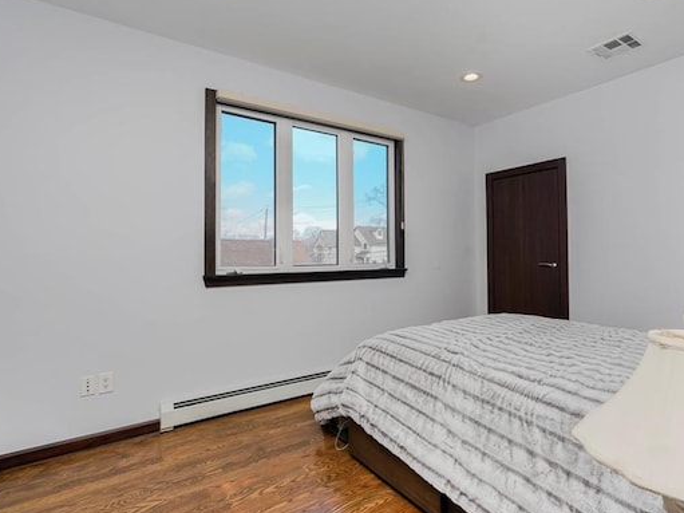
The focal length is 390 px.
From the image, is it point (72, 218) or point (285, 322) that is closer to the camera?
point (72, 218)

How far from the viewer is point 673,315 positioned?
280 centimetres

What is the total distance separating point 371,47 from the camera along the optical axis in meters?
2.70

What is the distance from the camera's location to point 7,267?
2223mm

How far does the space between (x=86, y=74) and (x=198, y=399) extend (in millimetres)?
2156

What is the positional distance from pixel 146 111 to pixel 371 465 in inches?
99.0

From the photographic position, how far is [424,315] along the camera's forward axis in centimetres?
392

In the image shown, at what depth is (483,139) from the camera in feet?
14.0

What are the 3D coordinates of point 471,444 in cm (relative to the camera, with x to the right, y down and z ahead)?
(49, 70, 145)

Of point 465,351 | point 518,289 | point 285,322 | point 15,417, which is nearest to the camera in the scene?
point 465,351

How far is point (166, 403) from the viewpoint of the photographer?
2607 millimetres

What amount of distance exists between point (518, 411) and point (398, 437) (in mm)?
609

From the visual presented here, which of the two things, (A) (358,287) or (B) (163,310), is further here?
(A) (358,287)

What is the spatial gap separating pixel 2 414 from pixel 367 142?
3175mm

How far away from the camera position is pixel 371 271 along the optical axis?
354cm

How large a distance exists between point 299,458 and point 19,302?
175cm

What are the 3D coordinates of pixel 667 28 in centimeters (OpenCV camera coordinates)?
(212, -148, 236)

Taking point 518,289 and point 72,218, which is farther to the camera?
point 518,289

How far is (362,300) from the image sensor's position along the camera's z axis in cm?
351

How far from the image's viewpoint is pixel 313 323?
325 cm

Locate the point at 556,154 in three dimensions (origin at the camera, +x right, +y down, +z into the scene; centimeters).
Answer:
(204, -96, 354)

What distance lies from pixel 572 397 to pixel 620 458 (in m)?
0.71

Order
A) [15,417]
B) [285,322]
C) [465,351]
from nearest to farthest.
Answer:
[465,351] → [15,417] → [285,322]
